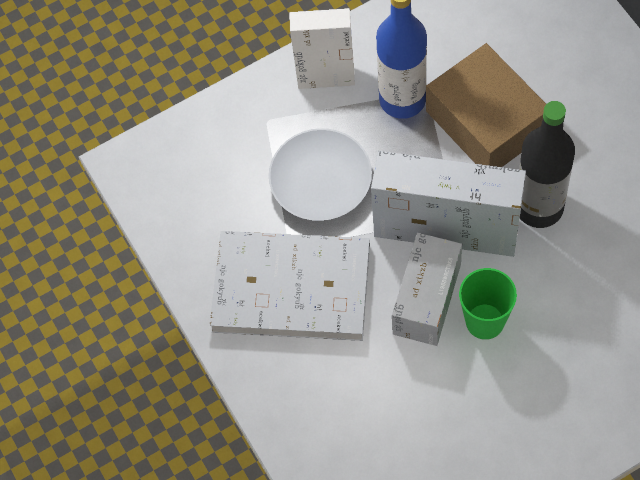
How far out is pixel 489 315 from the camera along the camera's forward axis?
2.32m

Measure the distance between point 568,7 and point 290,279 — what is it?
2.182 ft

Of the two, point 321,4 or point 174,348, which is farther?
point 321,4

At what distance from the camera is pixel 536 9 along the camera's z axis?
8.358ft

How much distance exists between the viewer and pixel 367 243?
2.36m

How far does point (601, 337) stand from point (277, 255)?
50.1cm

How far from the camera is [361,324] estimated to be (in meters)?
2.30

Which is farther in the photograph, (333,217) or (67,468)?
(67,468)

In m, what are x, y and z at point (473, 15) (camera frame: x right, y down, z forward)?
(0.253, -0.369, 2.550)

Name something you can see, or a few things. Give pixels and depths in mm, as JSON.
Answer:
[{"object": "bottle", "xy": [546, 169], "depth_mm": 2211}, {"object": "box", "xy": [322, 48], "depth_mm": 2401}]

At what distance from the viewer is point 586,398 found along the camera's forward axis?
226.6cm

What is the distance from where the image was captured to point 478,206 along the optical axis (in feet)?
7.31

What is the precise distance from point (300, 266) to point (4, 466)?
3.184 ft

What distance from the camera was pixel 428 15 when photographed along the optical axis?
2555 millimetres

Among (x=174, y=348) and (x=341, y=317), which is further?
(x=174, y=348)

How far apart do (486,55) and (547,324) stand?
43.5cm

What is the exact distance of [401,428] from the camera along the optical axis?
89.11 inches

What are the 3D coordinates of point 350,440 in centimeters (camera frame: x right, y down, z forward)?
(4.4, 29.2, 226.0)
